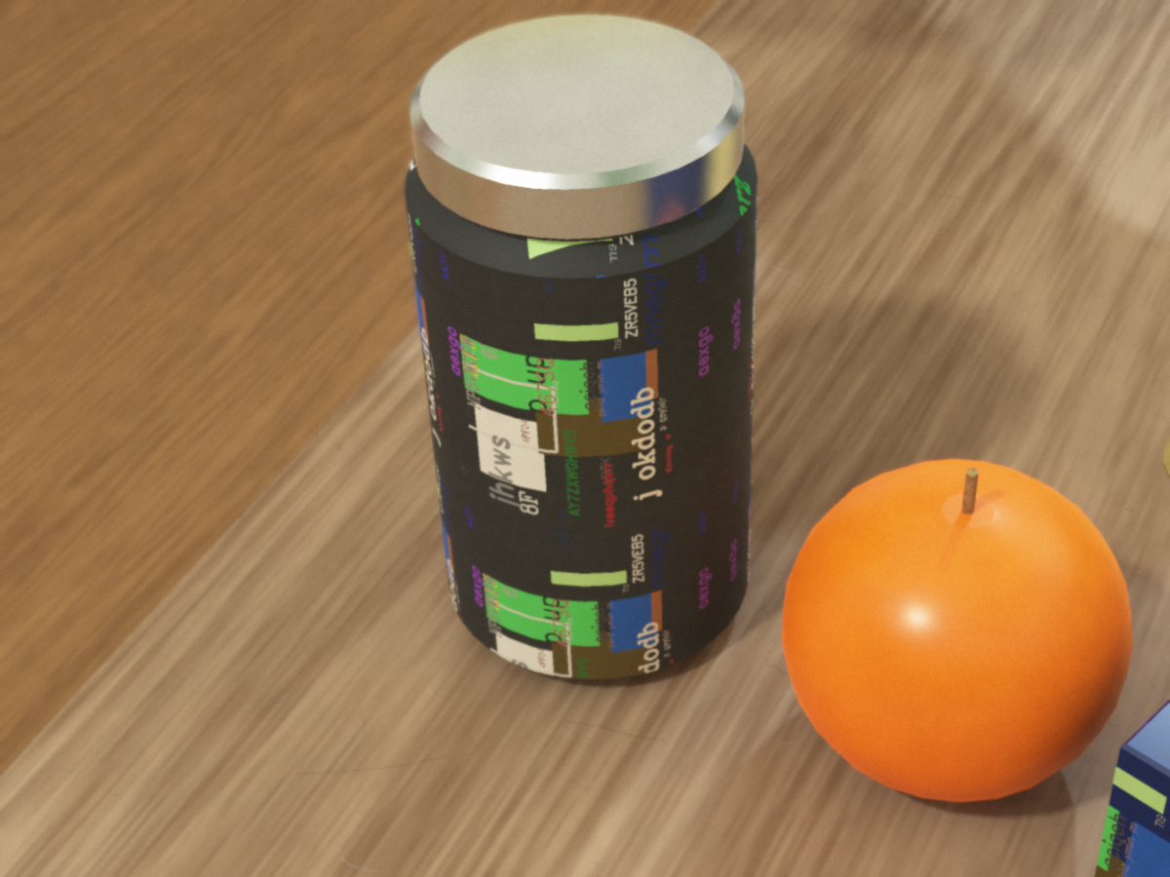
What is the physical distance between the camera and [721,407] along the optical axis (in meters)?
0.415

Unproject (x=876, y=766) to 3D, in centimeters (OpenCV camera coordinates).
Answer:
(5.9, 6.6, 40.4)

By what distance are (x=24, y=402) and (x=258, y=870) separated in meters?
1.659

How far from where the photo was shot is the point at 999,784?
39.9cm

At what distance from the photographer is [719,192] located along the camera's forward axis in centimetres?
38.6

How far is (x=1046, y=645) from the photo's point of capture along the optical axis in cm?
38.5

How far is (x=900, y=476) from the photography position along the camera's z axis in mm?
413

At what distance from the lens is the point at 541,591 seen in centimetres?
43.4

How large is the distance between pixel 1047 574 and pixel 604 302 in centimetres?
10.1

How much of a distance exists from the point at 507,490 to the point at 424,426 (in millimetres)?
115

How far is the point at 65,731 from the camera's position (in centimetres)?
45.1

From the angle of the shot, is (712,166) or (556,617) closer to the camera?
(712,166)

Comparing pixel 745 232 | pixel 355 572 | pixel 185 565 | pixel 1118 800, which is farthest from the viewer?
pixel 185 565

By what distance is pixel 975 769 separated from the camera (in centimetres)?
39.3

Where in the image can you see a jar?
(588, 338)

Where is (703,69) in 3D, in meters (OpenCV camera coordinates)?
(0.023, -0.073, 0.397)

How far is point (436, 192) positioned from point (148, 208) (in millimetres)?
1946

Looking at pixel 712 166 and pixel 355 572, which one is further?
pixel 355 572
